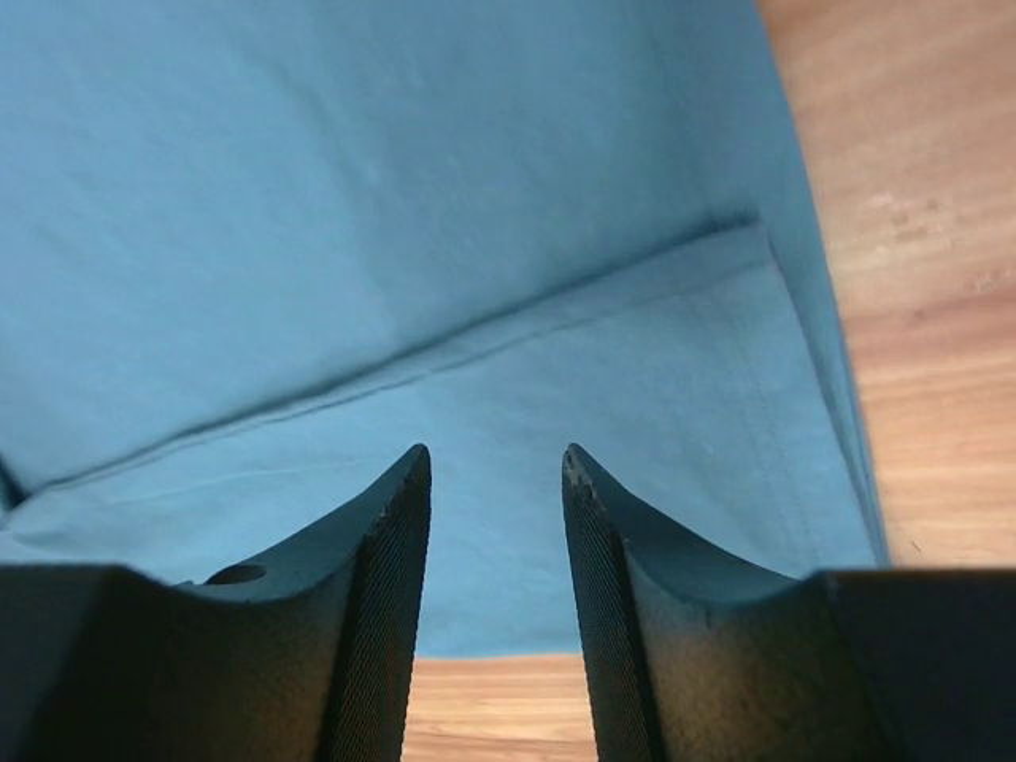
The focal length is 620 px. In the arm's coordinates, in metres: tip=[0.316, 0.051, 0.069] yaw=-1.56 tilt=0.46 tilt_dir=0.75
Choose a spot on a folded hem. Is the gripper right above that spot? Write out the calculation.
Folded hem: pixel (524, 316)
Going straight down, the gripper lands at: (550, 364)
Error right in the picture ≈ -0.009 m
Error up in the picture ≈ 0.015 m
Picture right, in the arm's axes = (cos(yaw), sin(yaw)) = (cos(-1.56), sin(-1.56)) = (0.011, -1.000)
Picture up, in the arm's axes = (-sin(yaw), cos(yaw)) = (1.000, 0.011)
Move = error right × picture right + error up × picture up = -0.009 × (0.011, -1.000) + 0.015 × (1.000, 0.011) = (0.015, 0.009) m
Goal = tip + move = (0.316, 0.051) + (0.015, 0.009) = (0.331, 0.060) m
Length of the move = √(0.015² + 0.009²) = 0.017 m
Lined up (within 0.02 m)? 0.017 < 0.02, so yes
